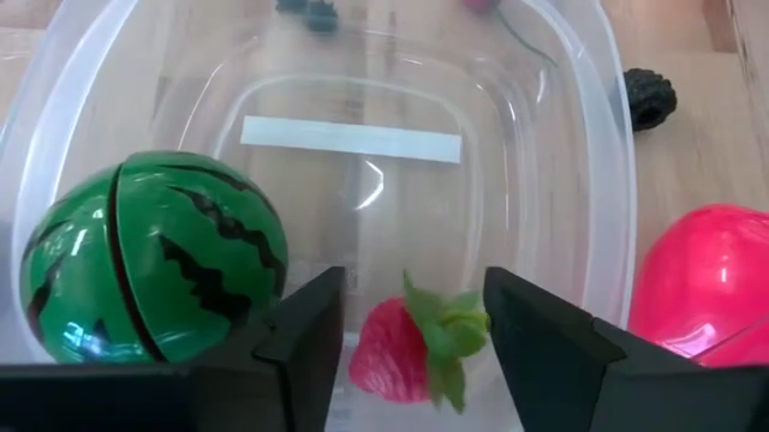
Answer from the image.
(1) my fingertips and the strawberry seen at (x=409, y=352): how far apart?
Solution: 0.020 meters
